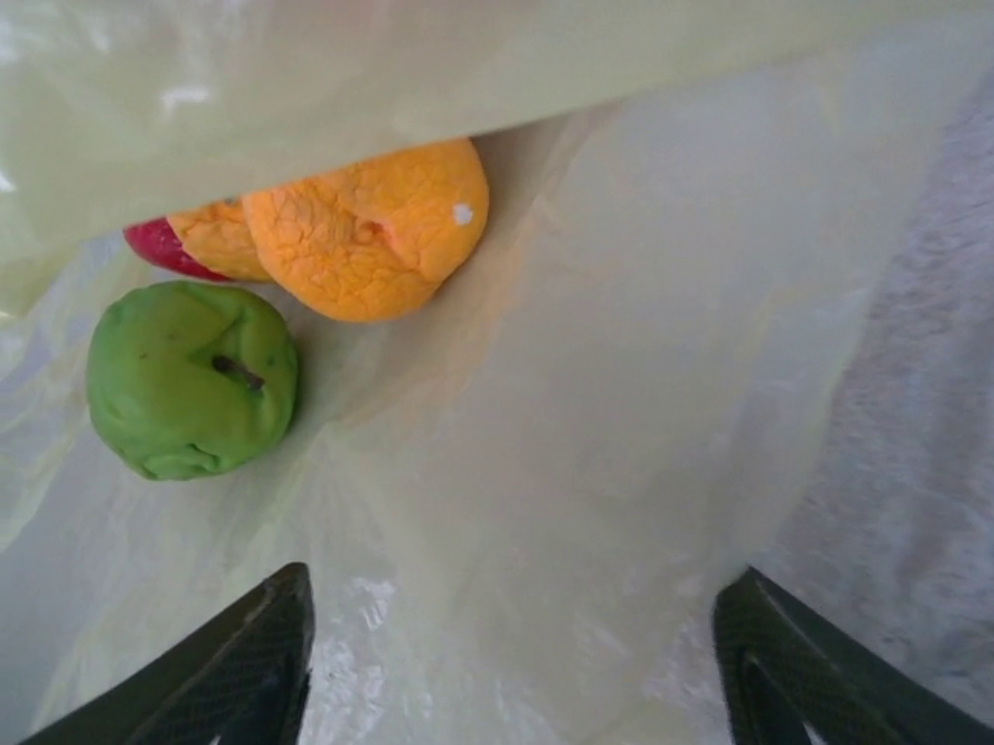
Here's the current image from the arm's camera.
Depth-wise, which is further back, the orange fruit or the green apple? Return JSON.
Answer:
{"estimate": "green apple"}
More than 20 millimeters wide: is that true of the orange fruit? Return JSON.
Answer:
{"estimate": true}
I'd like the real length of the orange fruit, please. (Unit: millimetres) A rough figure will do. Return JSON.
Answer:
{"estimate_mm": 61}
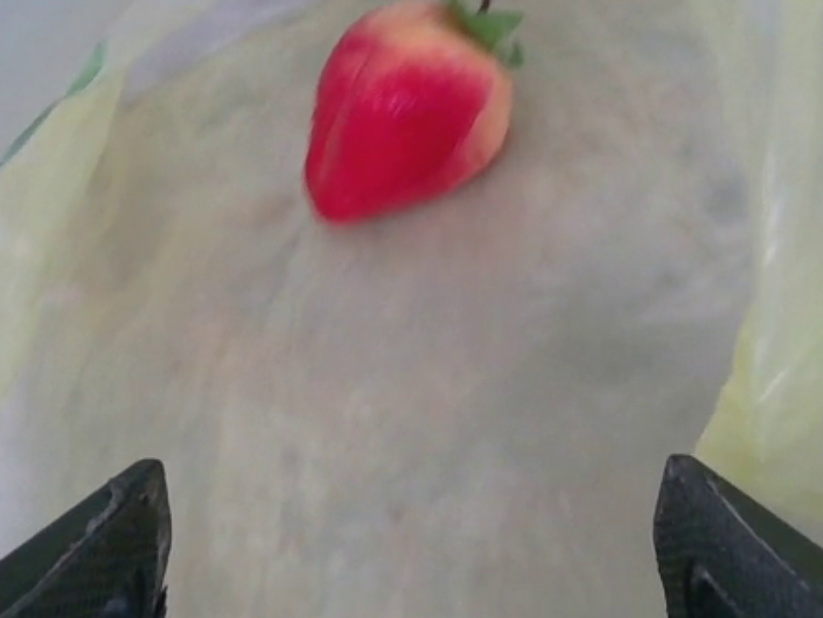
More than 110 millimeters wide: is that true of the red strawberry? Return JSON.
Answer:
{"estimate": false}
